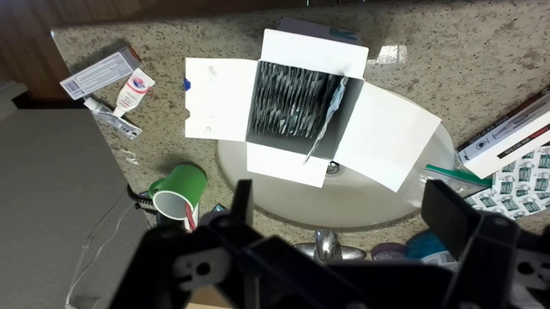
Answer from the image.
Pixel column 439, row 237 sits 5.6 inches from the camera.
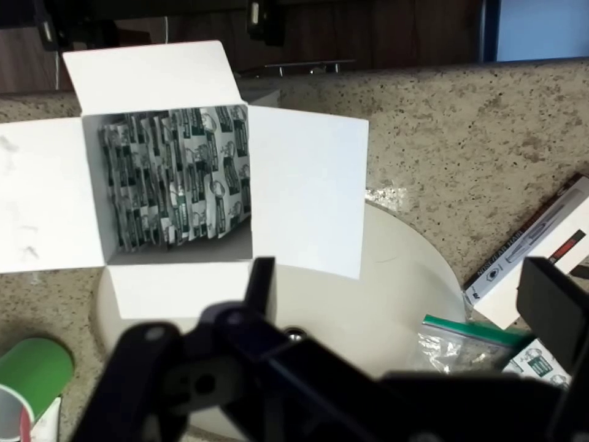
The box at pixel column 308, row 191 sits 10.1 inches from the camera.
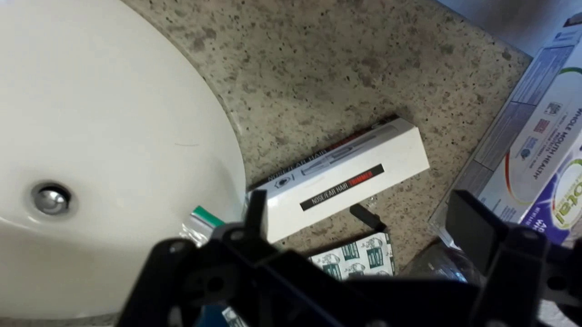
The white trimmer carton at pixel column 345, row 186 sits 11.1 inches from the camera.
